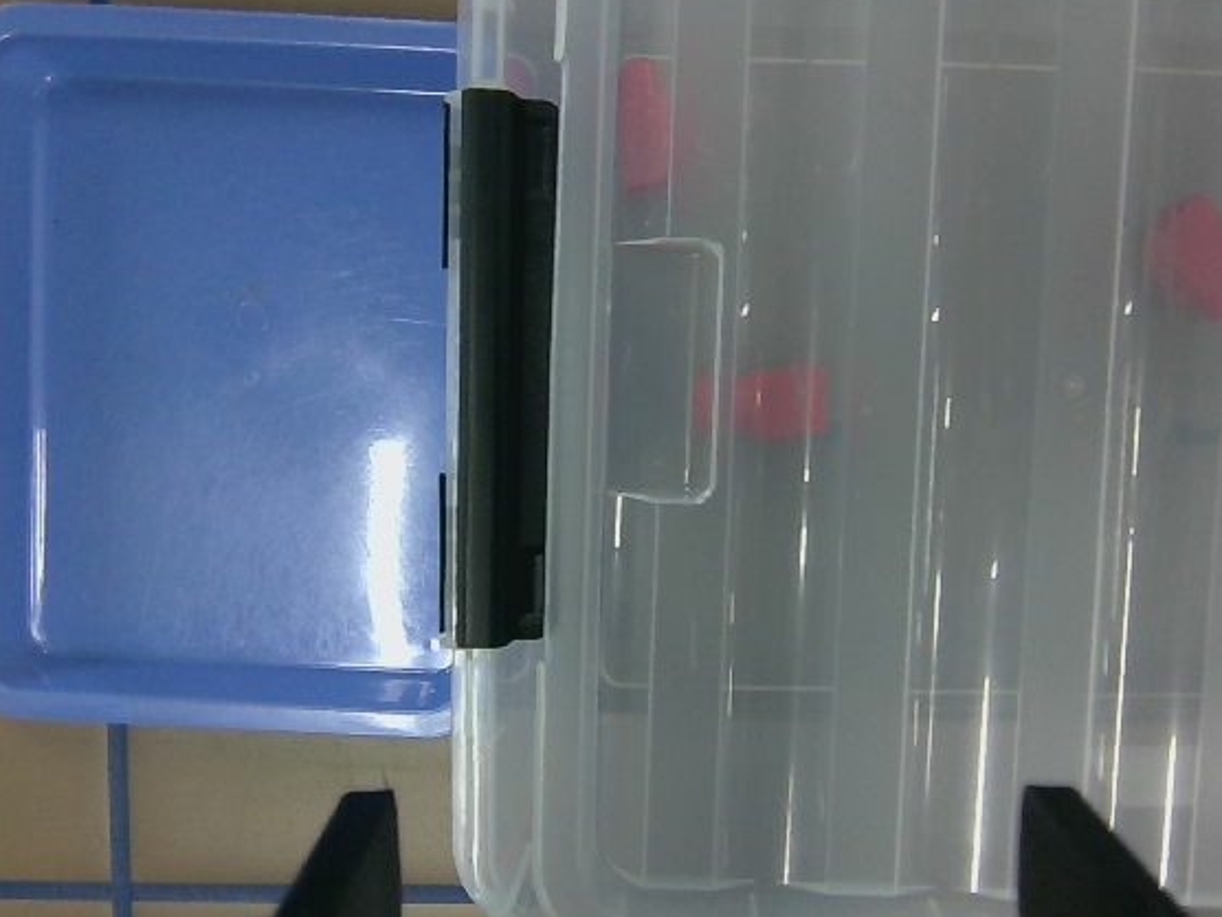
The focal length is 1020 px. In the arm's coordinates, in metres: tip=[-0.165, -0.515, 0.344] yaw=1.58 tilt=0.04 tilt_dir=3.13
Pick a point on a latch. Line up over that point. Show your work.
Latch: at (495, 363)
Going straight down, the gripper lands at: (661, 507)
Offset right in the image ~ -0.056 m
Offset up in the image ~ 0.070 m
Image right, in the arm's axes = (cos(yaw), sin(yaw)) = (cos(1.58), sin(1.58)) = (-0.009, 1.000)
Image up, in the arm's axes = (-sin(yaw), cos(yaw)) = (-1.000, -0.009)
Move = offset right * image right + offset up * image up = -0.056 * (-0.009, 1.000) + 0.070 * (-1.000, -0.009) = (-0.069, -0.057) m
New position = tip + move = (-0.165, -0.515) + (-0.069, -0.057) = (-0.234, -0.572) m
Length of the move = sqrt((-0.069)**2 + (-0.057)**2) = 0.089 m
Lined up to begin with (within 0.02 m)? 0.089 >= 0.02, so no
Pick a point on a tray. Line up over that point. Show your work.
Tray: at (194, 363)
Going straight down, the gripper lands at: (661, 507)
Offset right in the image ~ -0.225 m
Offset up in the image ~ 0.072 m
Image right, in the arm's axes = (cos(yaw), sin(yaw)) = (cos(1.58), sin(1.58)) = (-0.009, 1.000)
Image up, in the arm's axes = (-sin(yaw), cos(yaw)) = (-1.000, -0.009)
Move = offset right * image right + offset up * image up = -0.225 * (-0.009, 1.000) + 0.072 * (-1.000, -0.009) = (-0.070, -0.226) m
New position = tip + move = (-0.165, -0.515) + (-0.070, -0.226) = (-0.235, -0.741) m
Length of the move = sqrt((-0.070)**2 + (-0.226)**2) = 0.237 m
Lined up to begin with (within 0.02 m)? 0.237 >= 0.02, so no
